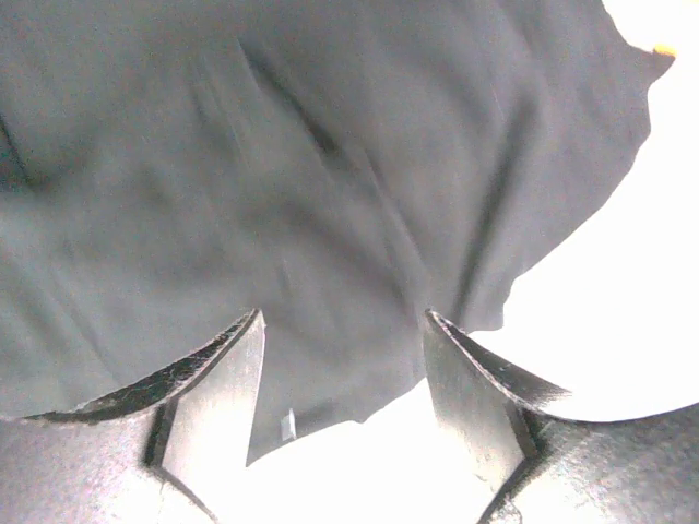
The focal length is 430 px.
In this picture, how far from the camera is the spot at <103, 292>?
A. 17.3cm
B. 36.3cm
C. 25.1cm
A. 17.3cm

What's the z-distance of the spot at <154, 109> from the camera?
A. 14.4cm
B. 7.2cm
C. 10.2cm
A. 14.4cm

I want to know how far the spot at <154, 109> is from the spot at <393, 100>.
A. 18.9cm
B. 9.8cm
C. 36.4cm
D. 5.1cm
B. 9.8cm

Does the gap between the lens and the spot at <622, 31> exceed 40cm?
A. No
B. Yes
A. No

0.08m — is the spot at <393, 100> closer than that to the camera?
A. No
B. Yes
A. No

